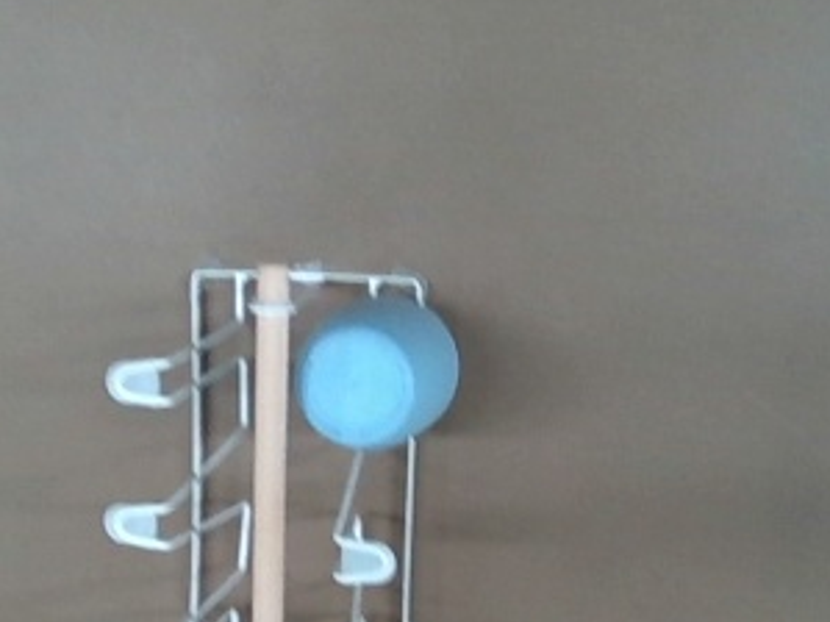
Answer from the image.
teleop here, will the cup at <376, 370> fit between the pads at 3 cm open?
no
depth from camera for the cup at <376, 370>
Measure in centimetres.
The cup at <376, 370> sits about 46.9 cm away.
